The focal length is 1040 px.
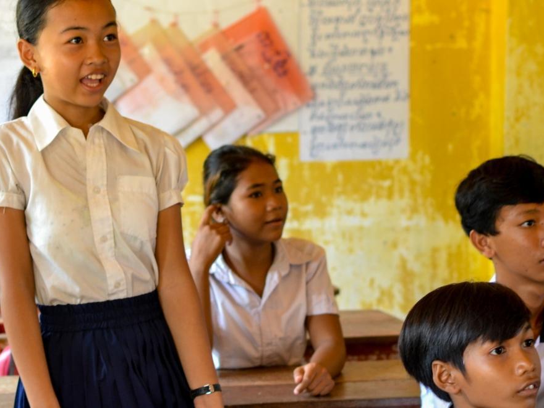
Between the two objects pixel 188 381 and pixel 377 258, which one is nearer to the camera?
pixel 188 381

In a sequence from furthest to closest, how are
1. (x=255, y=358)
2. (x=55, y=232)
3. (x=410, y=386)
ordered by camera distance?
(x=255, y=358), (x=410, y=386), (x=55, y=232)

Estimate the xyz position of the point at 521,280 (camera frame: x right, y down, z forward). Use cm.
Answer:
(48, 15, 205)

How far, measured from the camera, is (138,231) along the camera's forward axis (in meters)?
1.55

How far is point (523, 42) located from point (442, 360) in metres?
3.02

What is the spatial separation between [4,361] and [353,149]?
2.49 metres

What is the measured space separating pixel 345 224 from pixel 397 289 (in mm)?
389

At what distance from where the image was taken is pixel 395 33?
452 cm

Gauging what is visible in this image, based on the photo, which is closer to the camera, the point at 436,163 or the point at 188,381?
the point at 188,381

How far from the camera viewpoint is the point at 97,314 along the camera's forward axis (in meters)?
1.53

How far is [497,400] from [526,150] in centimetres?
298

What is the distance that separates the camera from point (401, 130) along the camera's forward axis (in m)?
4.55

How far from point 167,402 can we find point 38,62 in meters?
0.55

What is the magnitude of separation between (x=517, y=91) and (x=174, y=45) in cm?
147

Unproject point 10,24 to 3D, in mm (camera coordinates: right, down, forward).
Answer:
(-1060, -729, 4157)

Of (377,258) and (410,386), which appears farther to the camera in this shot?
(377,258)

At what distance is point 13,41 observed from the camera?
4138mm

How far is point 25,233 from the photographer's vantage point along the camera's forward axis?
149cm

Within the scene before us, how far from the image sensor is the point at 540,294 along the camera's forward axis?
6.72 ft

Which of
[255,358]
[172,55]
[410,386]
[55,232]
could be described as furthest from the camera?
[172,55]

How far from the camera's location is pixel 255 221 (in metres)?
2.47

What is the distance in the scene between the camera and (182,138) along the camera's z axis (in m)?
4.32

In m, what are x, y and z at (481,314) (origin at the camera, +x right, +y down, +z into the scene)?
(0.33, 0.18, 1.66)
